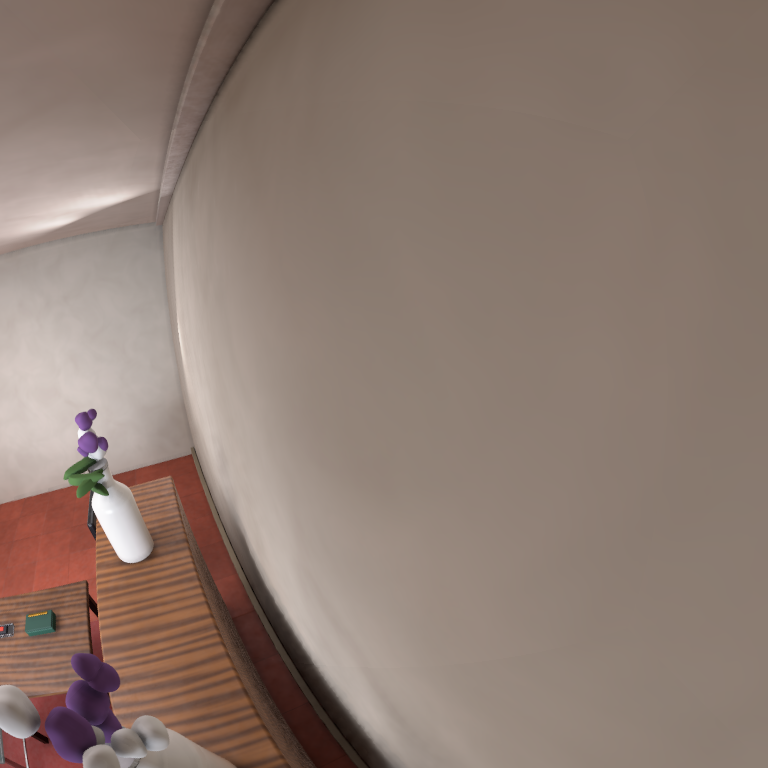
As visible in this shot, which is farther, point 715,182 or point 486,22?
point 486,22

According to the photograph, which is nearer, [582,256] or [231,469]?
[582,256]

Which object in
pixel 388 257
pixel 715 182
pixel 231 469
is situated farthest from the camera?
pixel 231 469

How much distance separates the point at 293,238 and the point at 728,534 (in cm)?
41.5

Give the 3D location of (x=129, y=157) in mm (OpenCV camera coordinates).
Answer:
(-1006, -896, 977)

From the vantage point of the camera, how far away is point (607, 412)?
13.5cm

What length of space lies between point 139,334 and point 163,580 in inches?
132.63

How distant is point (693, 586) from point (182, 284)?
6.418 ft

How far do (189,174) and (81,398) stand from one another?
378.4cm

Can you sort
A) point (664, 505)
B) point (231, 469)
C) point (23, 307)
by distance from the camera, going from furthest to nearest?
point (23, 307) → point (231, 469) → point (664, 505)

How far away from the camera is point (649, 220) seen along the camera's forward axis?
10.1 cm

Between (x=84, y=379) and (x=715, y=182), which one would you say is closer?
(x=715, y=182)

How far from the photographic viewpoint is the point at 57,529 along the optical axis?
8.639 feet

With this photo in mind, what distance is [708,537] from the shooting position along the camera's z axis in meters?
0.097

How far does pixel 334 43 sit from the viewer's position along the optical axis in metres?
0.220

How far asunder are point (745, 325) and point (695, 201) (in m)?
0.047

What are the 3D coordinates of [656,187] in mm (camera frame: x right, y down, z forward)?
(102, -73, 94)

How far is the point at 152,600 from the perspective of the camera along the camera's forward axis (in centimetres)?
104.4

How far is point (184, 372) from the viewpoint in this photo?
2.612 meters

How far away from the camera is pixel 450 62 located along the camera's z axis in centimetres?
14.6

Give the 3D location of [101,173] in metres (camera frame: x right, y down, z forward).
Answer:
(-1.249, -0.931, 1.055)

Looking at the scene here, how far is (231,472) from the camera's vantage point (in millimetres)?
1234

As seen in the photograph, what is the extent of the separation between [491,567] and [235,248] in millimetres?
600
